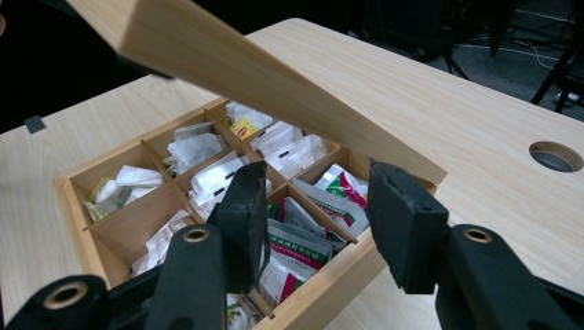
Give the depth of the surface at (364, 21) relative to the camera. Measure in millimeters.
1767 millimeters

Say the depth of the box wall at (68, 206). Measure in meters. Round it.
0.24 meters

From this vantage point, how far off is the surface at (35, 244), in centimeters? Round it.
30 centimeters

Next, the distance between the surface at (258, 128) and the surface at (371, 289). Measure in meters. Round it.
0.18 meters

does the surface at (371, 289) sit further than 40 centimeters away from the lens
No

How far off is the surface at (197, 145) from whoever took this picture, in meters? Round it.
0.28 meters

